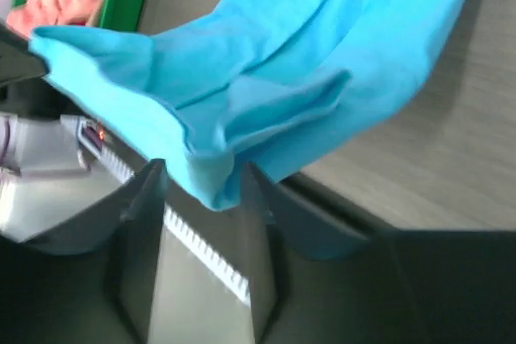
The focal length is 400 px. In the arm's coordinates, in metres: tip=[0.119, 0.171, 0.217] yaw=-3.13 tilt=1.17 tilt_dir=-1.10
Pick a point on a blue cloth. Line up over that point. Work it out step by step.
Blue cloth: at (326, 35)
Spot straight below the gripper: (406, 157)
Gap right in the image ≈ -0.056 m
Gap up in the image ≈ 0.102 m
Image right, in the arm's axes = (cos(yaw), sin(yaw)) = (cos(-3.13), sin(-3.13)) = (-1.000, -0.012)
Image up, in the arm's axes = (-sin(yaw), cos(yaw)) = (0.012, -1.000)
Move = gap right × image right + gap up × image up = -0.056 × (-1.000, -0.012) + 0.102 × (0.012, -1.000) = (0.057, -0.101) m
Goal = tip + move = (0.119, 0.171) + (0.057, -0.101) = (0.176, 0.070) m
Distance to move = √(0.057² + (-0.101)²) = 0.116 m
Lined up before the move (within 0.02 m)? 0.116 ≥ 0.02, so no
